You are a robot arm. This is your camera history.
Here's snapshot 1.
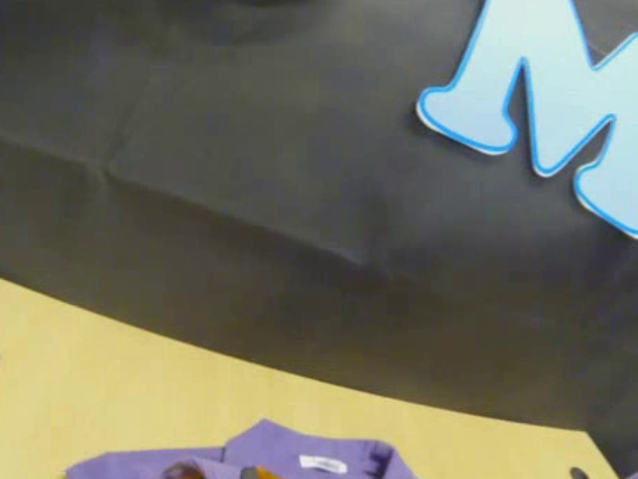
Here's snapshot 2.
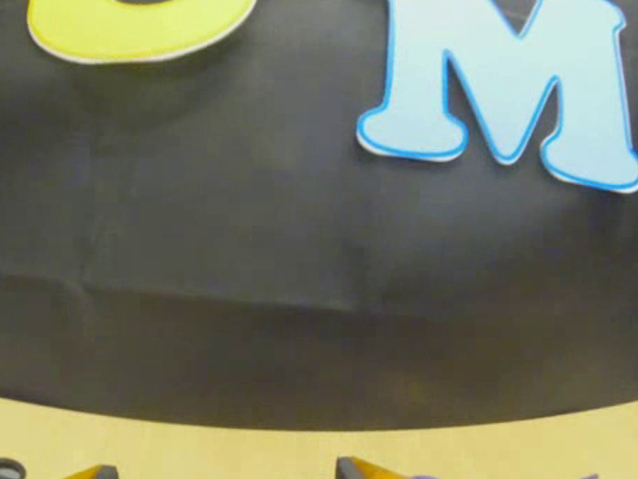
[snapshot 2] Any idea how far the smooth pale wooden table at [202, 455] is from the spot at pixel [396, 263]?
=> About 340mm, straight-line.
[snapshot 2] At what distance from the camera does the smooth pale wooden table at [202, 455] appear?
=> It's about 448mm away.
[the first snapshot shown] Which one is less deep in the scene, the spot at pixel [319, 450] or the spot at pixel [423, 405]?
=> I'd say the spot at pixel [319, 450].
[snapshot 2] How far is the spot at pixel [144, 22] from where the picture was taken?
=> It's 441mm away.
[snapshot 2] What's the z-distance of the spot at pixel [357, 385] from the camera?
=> Maybe 548mm.
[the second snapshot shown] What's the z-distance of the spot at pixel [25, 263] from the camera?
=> Roughly 479mm from the viewpoint.
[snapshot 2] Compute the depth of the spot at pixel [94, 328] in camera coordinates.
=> About 497mm.
